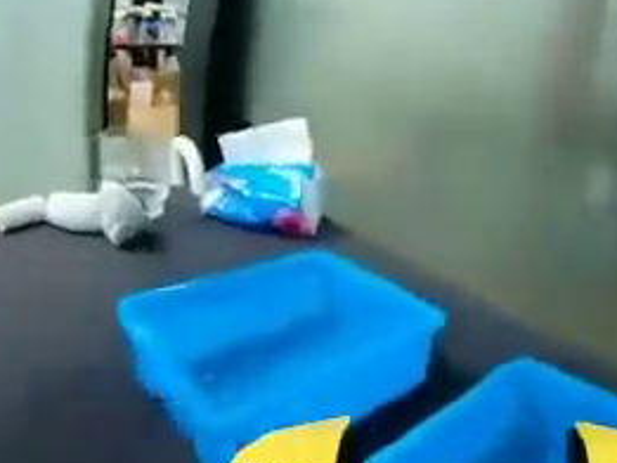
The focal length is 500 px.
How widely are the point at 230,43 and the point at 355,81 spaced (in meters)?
0.26

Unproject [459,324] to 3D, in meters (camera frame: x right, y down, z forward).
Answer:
(0.119, 0.077, 0.387)

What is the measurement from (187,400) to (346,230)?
1.197ft

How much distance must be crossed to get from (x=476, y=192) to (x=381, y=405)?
230mm

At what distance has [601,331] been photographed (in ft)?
1.15

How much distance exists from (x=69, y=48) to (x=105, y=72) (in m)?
0.15

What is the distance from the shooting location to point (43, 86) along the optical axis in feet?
4.59

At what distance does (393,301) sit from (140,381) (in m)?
0.17

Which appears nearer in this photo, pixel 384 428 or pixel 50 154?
pixel 384 428

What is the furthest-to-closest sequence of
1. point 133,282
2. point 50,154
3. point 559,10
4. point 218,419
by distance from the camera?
point 50,154 > point 133,282 > point 559,10 > point 218,419

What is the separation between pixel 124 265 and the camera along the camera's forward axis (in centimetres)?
43.9

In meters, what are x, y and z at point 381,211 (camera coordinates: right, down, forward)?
(0.079, -0.022, 0.538)

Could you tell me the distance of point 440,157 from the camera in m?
0.46

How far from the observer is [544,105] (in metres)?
0.36

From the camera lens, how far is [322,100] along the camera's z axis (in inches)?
23.20

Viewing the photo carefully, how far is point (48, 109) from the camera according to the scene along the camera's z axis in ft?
4.71

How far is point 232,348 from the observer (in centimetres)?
32.6

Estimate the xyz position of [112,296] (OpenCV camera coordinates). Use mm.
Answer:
(-164, 54, 388)

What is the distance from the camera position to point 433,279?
464 millimetres

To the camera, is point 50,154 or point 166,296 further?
point 50,154

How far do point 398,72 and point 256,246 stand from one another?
22.4cm

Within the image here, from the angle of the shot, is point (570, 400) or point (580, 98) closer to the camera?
point (570, 400)

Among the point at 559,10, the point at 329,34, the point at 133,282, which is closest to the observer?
the point at 559,10
